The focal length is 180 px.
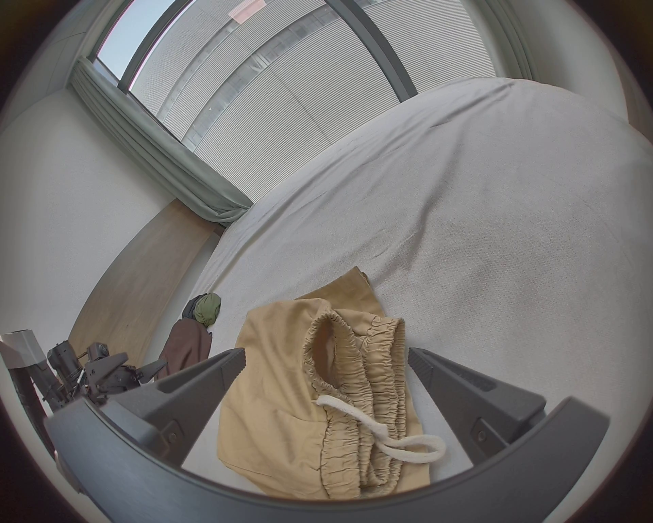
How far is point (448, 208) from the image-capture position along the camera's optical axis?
190 millimetres

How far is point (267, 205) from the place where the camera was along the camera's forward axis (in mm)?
844

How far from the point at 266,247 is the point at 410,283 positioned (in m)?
0.411

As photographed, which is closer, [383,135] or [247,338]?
[247,338]

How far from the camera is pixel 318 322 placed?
13.2 centimetres

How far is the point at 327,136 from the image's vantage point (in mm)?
997

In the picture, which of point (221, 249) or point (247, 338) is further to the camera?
point (221, 249)

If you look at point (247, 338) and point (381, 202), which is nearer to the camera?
point (247, 338)

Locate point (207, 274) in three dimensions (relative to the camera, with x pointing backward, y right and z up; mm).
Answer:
(-808, -613, -67)

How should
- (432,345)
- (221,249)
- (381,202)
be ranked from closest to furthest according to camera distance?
(432,345)
(381,202)
(221,249)

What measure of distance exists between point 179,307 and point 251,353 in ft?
3.241

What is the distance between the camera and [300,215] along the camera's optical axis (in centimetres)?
46.6

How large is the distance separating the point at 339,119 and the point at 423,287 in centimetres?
119.5

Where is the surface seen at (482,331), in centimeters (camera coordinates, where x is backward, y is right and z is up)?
(-10.5, 12.4, -5.5)

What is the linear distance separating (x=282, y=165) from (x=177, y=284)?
102.0 cm

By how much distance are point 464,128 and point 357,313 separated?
17.35 inches

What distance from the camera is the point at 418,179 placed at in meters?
0.257

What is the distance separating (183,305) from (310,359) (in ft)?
3.705

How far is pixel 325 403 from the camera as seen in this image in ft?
0.352

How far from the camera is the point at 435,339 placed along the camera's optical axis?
0.417ft

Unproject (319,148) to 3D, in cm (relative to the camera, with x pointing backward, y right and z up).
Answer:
(-104.6, -4.5, 74.9)

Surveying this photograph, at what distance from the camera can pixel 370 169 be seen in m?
0.384

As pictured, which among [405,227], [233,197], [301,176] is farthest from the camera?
[233,197]
